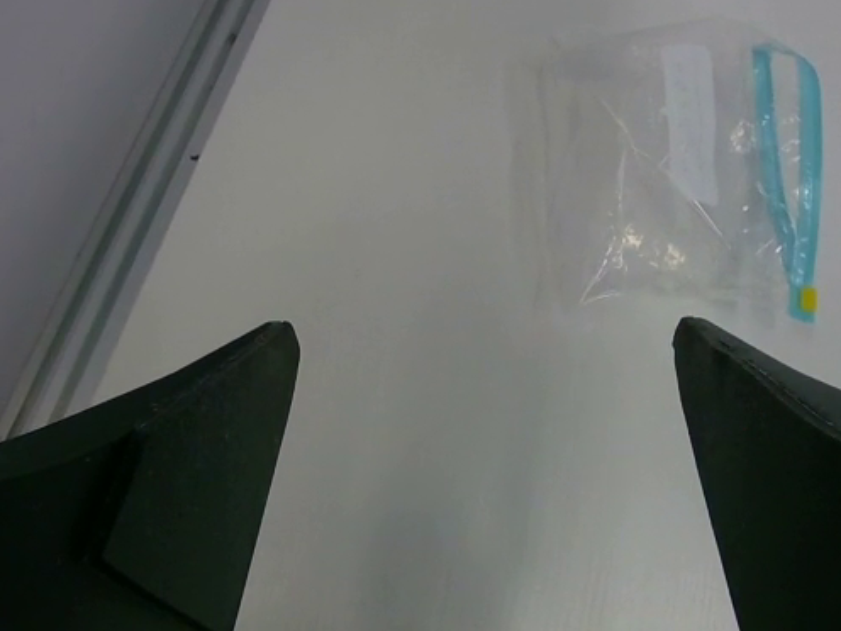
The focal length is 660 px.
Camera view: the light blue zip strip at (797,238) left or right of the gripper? right
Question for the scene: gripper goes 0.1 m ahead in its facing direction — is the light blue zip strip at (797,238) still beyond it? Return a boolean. true
